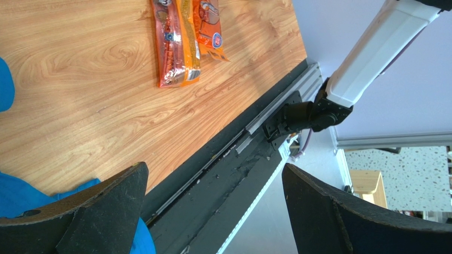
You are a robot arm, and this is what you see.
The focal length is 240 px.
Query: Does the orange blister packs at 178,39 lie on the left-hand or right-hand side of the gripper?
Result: left
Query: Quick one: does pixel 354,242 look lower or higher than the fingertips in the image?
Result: lower
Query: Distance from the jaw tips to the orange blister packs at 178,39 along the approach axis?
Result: about 9.0 in
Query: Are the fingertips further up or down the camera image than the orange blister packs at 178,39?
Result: down
